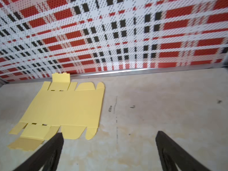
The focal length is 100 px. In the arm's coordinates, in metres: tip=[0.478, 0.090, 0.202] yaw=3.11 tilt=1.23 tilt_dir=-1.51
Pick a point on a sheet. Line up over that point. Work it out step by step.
Sheet: pixel (64, 107)
Going straight down, the gripper lands at: (127, 163)
Error right in the picture ≈ -0.225 m
Error up in the picture ≈ 0.172 m
Picture right, in the arm's axes = (cos(yaw), sin(yaw)) = (cos(3.11), sin(3.11)) = (-1.000, 0.032)
Picture up, in the arm's axes = (-sin(yaw), cos(yaw)) = (-0.032, -1.000)
Move = error right × picture right + error up × picture up = -0.225 × (-1.000, 0.032) + 0.172 × (-0.032, -1.000) = (0.219, -0.179) m
Goal = tip + move = (0.478, 0.090) + (0.219, -0.179) = (0.697, -0.089) m
Distance to move = √(0.219² + (-0.179)²) = 0.283 m
Lined up before moving (within 0.02 m)? 0.283 ≥ 0.02, so no
